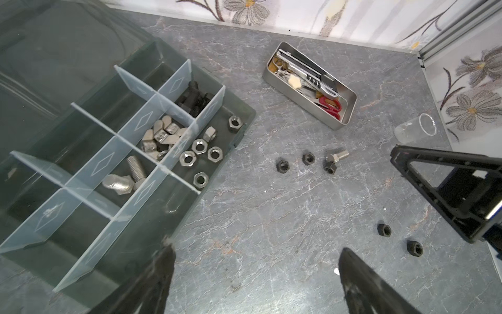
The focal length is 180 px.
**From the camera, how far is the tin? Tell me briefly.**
15.1 inches or so.

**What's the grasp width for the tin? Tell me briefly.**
Maybe 3.9 inches.

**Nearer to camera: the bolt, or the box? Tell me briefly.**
It looks like the box is nearer.

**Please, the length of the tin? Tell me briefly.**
8.1 inches, roughly.

